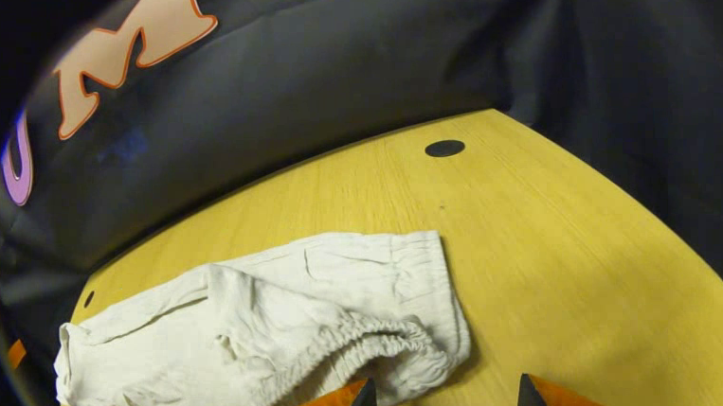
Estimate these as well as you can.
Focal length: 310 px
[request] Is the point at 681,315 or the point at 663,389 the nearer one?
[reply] the point at 663,389
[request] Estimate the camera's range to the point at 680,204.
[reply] 12.3in
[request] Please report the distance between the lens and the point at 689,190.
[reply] 11.3in
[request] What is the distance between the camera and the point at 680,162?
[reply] 11.6in
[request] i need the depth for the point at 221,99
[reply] 17.6in
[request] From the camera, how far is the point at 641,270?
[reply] 5.9in
